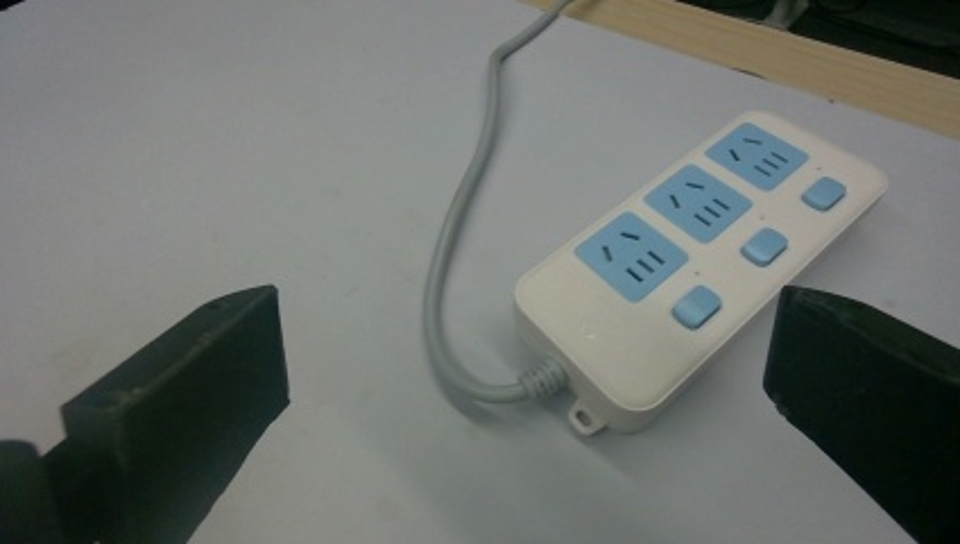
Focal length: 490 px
i need the depth for the power strip
Give it in metres. Tell me briefly.
Answer:
Looks like 0.195 metres.
Give your best guess for how wide the power strip is. Give it in metres. Tell me briefly.
Answer:
0.073 metres wide.
